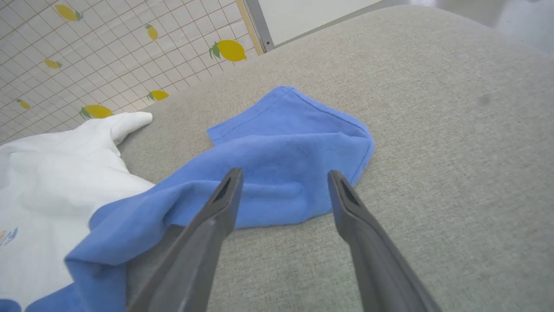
1. the camera and the point at (337,50) less than 55 centimeters apart?
[A] No [B] Yes
[B] Yes
2. What's the camera depth reading for the point at (93,130)?
[A] 55 centimeters [B] 26 centimeters
[B] 26 centimeters
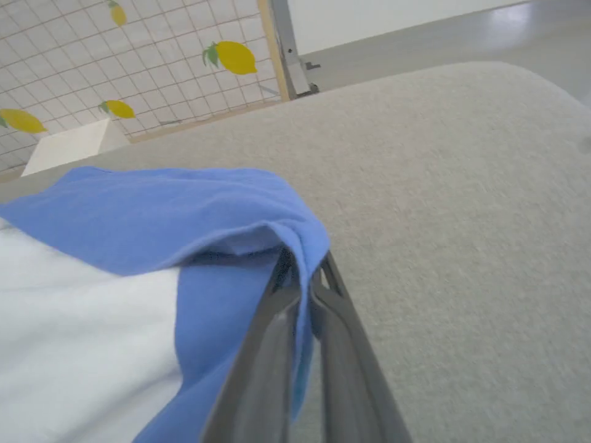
3. the camera and the point at (460,391) less than 8 centimeters apart?
[A] No [B] Yes
[A] No
4. What's the camera depth reading for the point at (514,337)?
[A] 17 centimeters [B] 34 centimeters
[A] 17 centimeters
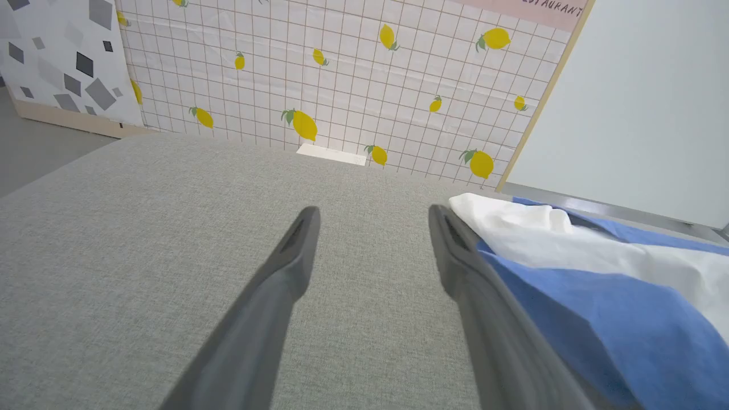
5. the camera and the point at (118,312) less than 30 centimeters apart?
[A] Yes [B] No
[A] Yes
6. What's the camera depth reading for the point at (639,31)?
[A] 40 centimeters [B] 82 centimeters
[B] 82 centimeters
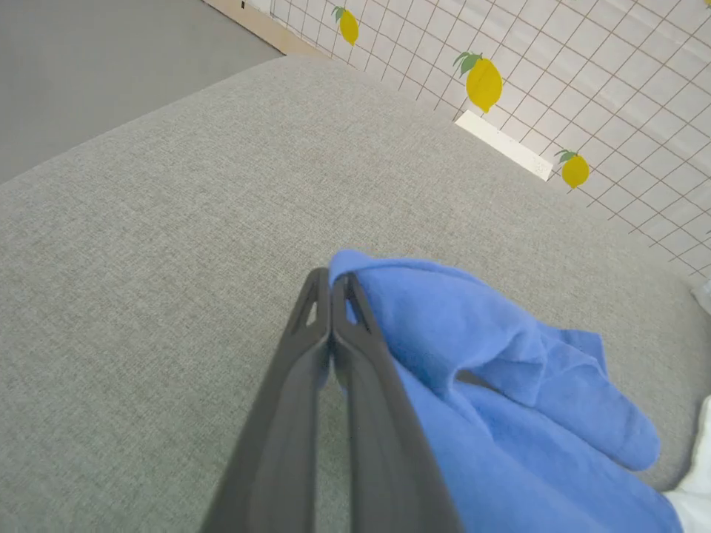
7. the camera and the point at (93,280) less than 13 centimeters apart?
[A] Yes [B] No
[B] No
8. What's the camera depth reading for the point at (46,314)?
[A] 29 centimeters [B] 15 centimeters
[B] 15 centimeters
